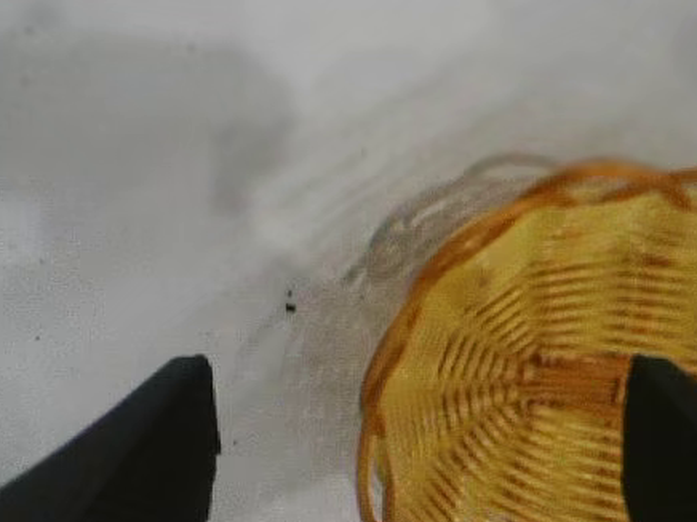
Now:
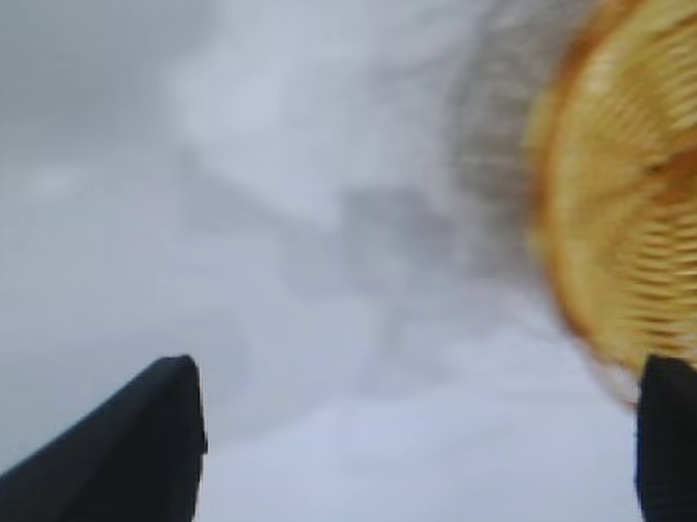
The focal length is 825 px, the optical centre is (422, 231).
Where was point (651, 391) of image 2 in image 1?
on the gripper
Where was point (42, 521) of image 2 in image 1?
on the gripper
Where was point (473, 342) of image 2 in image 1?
out of view
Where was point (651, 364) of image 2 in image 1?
on the gripper
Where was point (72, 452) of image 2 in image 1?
on the gripper
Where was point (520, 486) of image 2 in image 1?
out of view
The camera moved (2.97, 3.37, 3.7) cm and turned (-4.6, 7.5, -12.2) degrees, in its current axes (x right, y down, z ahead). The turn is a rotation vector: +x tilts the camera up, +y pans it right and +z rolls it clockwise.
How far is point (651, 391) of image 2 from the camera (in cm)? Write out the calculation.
In image 1: it moves with the camera, so can't triangulate
Depth by eye ≈ 11.8 cm
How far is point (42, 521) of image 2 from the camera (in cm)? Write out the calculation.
In image 1: it moves with the camera, so can't triangulate
Depth by eye ≈ 7.8 cm
